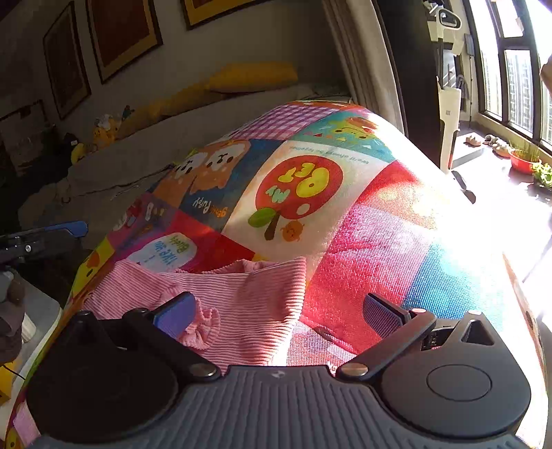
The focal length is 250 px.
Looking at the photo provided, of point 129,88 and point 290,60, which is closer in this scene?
point 290,60

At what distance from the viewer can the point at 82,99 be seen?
1500mm

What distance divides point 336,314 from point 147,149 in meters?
1.488

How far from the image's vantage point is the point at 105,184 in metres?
1.445

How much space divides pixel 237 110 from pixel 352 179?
1003 millimetres

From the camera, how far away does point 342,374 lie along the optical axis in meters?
0.057

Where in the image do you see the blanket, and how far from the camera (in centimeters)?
(449, 225), 22.9 centimeters

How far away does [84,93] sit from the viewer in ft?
4.811

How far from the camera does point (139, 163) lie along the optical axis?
4.465 ft

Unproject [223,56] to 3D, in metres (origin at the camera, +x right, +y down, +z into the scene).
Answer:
(-0.294, -0.957, 1.121)

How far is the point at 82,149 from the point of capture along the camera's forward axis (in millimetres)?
1547

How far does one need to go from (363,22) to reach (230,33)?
0.777 metres

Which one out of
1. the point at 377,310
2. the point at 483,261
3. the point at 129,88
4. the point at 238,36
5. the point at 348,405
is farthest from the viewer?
the point at 129,88

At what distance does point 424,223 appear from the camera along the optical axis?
23.3 centimetres

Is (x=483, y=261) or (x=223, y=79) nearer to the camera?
(x=483, y=261)

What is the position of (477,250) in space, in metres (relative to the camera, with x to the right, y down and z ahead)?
(0.202, 0.016, 0.202)

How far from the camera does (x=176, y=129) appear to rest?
124.0 cm

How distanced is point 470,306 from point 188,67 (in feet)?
5.264
